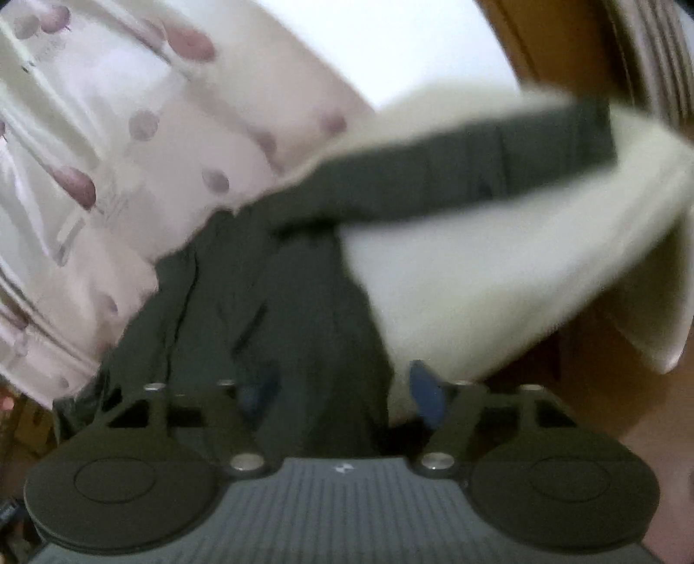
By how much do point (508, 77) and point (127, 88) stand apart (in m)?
0.945

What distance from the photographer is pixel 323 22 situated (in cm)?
53.1

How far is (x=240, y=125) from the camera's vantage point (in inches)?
25.25

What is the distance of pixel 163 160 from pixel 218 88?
0.219 metres

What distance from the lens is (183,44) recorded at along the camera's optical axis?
46.0cm

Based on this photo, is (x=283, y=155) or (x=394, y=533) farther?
(x=283, y=155)

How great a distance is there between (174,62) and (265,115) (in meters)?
0.242

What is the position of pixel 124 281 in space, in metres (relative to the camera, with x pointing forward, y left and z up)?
(0.796, 0.634, 0.009)

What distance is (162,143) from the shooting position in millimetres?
614

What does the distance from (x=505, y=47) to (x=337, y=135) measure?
520 mm

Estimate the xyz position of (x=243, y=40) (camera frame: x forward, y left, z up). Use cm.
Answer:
(51.1, 20.4, 51.6)

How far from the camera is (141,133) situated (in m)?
0.582

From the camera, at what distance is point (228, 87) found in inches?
21.83

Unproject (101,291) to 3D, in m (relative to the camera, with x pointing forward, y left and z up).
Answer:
(0.783, 0.725, -0.020)

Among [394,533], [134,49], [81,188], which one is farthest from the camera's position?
[81,188]

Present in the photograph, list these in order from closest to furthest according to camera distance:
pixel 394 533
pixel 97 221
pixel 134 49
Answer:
pixel 394 533
pixel 134 49
pixel 97 221

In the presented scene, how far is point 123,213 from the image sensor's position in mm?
642

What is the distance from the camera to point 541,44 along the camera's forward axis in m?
0.552

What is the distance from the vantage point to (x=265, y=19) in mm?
497

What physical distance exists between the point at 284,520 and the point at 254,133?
2.418ft

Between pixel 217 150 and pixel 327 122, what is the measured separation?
0.261 metres

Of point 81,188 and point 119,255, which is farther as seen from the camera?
point 119,255

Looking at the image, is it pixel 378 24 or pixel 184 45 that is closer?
pixel 184 45
